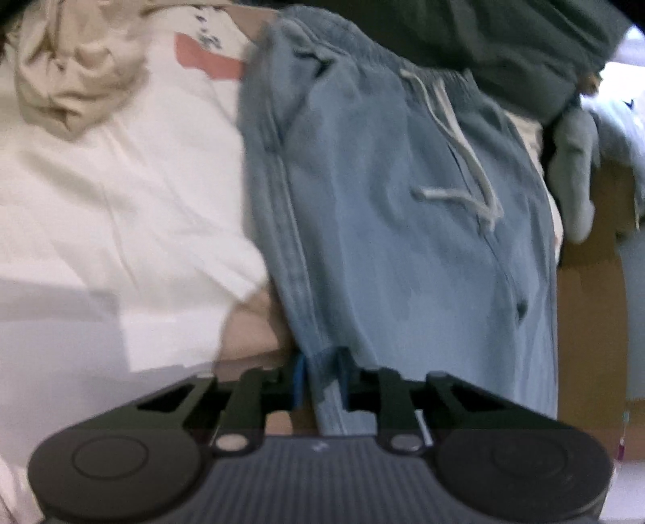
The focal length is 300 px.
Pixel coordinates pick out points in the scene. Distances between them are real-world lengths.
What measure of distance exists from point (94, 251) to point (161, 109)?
84 mm

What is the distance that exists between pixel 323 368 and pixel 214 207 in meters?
0.10

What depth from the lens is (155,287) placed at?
12.1 cm

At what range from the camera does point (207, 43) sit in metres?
0.16

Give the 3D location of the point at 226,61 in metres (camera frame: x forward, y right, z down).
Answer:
(0.166, -0.068, -0.155)

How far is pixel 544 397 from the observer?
39.5 centimetres

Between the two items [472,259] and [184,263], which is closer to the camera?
[184,263]

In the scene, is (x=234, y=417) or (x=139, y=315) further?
(x=139, y=315)

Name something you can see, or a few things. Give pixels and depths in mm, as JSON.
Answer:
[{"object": "jeans", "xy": [403, 250], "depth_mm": 204}]

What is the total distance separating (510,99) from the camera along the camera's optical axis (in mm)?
339

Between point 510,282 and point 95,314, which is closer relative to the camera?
point 95,314

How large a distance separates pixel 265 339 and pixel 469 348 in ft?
0.60

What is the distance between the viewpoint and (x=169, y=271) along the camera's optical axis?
0.12m

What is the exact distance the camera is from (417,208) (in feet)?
0.72

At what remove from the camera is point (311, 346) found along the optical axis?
148 mm

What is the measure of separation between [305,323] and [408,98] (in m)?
0.24

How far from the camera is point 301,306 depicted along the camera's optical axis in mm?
148

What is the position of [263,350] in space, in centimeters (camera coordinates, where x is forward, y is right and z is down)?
(14.7, -3.0, 3.9)
